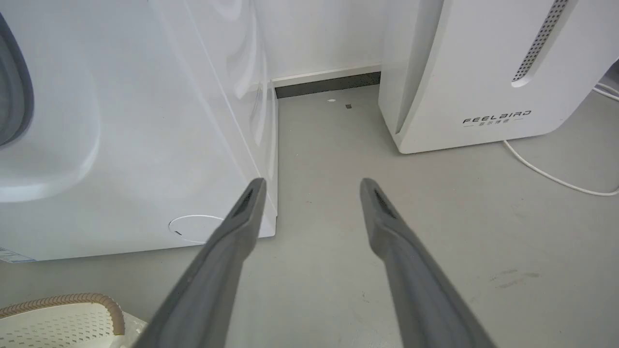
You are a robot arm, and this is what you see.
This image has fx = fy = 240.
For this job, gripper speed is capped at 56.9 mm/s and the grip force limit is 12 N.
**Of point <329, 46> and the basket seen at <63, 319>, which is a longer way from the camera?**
point <329, 46>

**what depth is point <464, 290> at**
38.9 centimetres

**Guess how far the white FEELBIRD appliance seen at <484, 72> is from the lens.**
40.2 centimetres

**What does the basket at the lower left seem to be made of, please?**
Plastic, by the look of it

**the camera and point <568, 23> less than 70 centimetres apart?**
yes

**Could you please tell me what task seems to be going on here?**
Unclear; the open gripper is empty above the floor

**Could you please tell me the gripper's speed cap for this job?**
56.9 mm/s

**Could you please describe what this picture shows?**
An open two-fingered gripper is above a grey floor, with a white appliance with a round door on the left, a white FEELBIRD appliance on the right, and part of a cream basket at the lower left.

